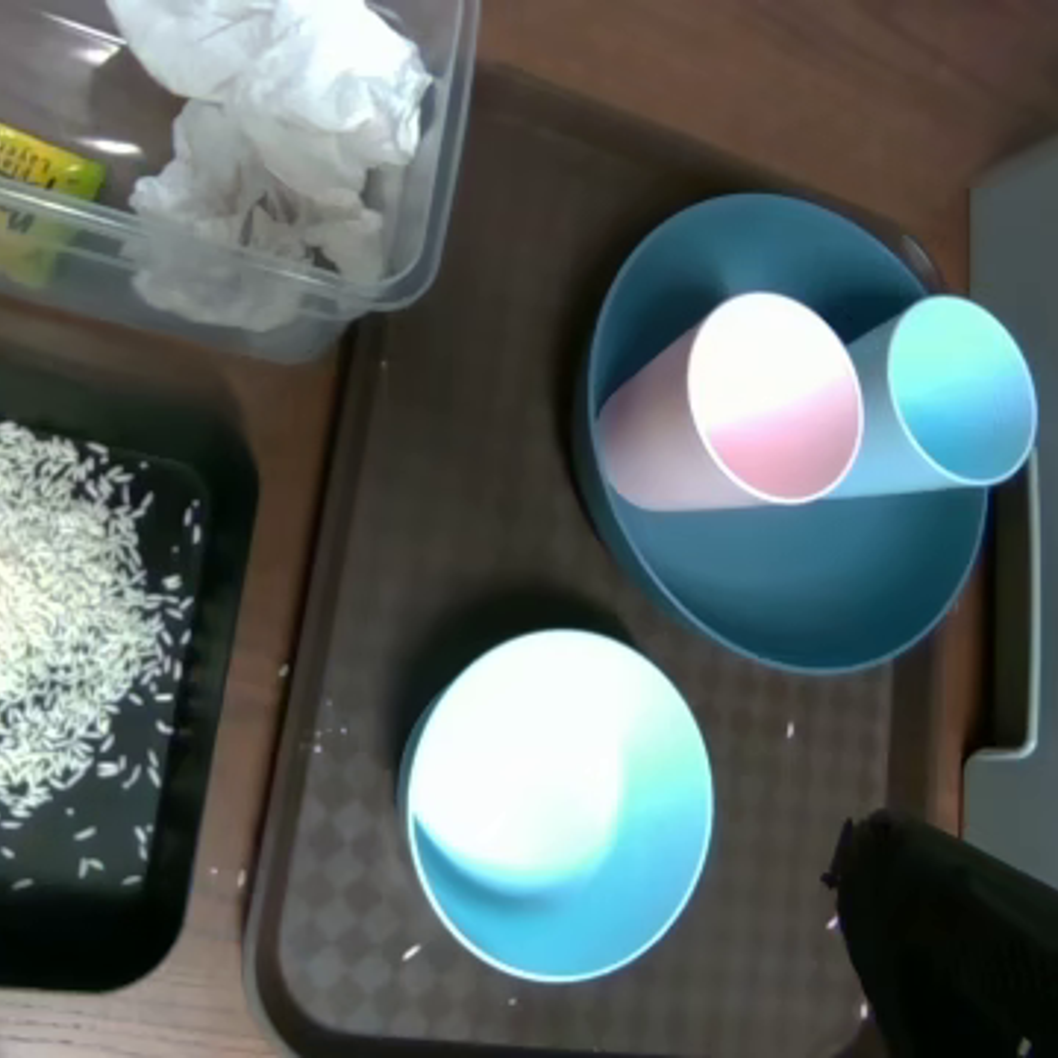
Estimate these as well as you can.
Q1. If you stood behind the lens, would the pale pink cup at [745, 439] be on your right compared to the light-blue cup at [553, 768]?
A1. yes

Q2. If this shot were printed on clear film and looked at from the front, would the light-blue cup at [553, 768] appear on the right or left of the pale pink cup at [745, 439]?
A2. left

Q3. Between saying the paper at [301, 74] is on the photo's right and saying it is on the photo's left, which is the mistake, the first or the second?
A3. the first

